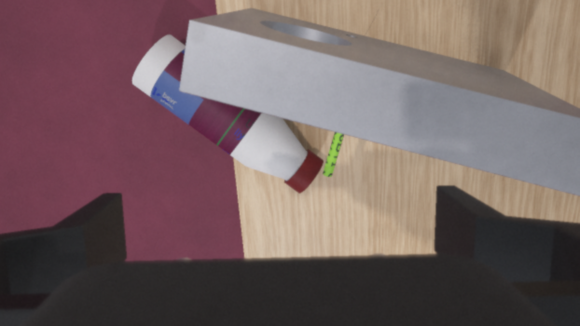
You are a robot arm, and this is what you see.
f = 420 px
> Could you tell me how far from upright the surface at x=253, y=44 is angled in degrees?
90
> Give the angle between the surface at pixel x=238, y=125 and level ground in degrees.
19
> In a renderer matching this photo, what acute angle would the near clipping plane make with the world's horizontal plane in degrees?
24
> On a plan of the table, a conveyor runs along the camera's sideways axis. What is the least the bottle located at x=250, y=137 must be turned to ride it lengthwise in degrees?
37
